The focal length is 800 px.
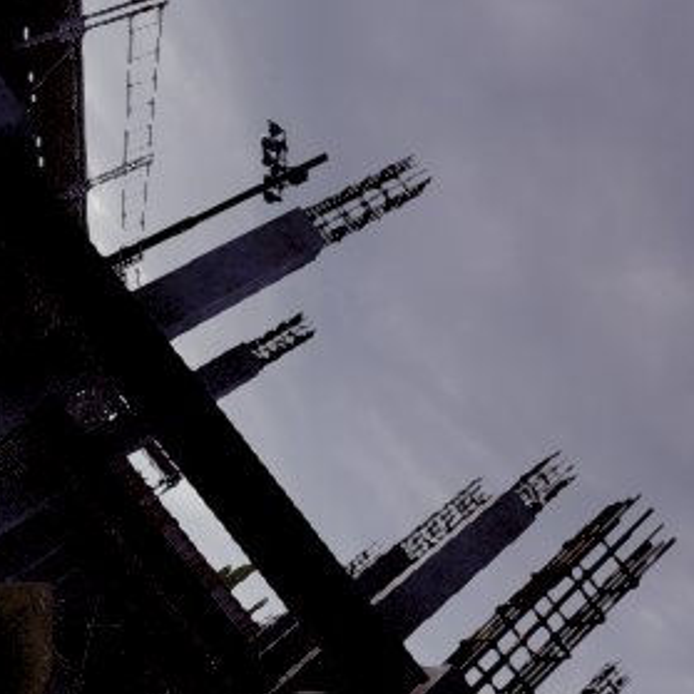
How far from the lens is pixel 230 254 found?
11.3 meters

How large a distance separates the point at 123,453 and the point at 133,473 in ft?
90.7

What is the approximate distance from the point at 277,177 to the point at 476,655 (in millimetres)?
26006

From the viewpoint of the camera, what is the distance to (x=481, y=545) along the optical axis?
10.6 meters

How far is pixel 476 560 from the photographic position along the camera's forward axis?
10.5m

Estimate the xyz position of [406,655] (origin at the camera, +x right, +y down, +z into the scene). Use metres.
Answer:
(0.40, 2.03, 4.99)

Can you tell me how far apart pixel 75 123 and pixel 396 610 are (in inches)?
368

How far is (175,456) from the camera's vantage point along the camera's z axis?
5.27 m

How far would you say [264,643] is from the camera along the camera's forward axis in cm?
1885

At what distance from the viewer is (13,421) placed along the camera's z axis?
10050 millimetres

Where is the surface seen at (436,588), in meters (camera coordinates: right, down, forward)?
(1.21, 3.23, 10.19)

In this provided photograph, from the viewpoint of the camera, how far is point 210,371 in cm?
1586

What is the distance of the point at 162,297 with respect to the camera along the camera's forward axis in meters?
10.8

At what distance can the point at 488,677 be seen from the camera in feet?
17.8

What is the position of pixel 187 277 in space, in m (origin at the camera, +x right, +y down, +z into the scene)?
(-1.98, -0.82, 10.98)
